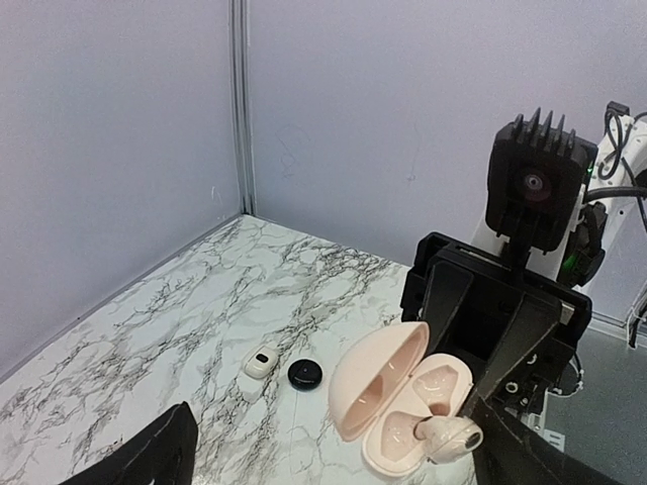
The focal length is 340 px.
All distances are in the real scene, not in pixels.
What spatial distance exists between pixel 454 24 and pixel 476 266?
554mm

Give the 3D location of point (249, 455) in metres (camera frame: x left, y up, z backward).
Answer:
(0.102, -0.261, -0.372)

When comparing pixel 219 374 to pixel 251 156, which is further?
pixel 251 156

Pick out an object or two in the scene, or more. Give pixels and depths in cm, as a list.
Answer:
- white marble-patterned table [152,334]: 53.3 cm
- black round puck [305,374]: 46.8 cm

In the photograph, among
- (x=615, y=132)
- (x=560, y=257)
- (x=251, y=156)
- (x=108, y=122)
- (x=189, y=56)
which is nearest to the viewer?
(x=560, y=257)

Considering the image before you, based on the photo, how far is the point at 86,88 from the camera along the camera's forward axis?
45.9 centimetres

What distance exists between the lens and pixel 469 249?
0.17 metres

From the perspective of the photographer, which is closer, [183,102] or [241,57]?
[183,102]

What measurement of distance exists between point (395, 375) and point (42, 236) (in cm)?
65.0

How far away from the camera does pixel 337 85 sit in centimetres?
67.1

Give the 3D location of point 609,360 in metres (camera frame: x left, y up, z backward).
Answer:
(-0.527, -0.209, -0.472)

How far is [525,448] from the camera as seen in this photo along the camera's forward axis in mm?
62

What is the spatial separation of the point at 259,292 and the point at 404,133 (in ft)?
1.40

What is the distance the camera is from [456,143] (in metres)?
0.61

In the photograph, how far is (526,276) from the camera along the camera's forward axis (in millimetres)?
152

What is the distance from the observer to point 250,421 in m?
0.41

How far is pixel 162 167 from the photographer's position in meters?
0.67

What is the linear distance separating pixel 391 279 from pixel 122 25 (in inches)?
29.08
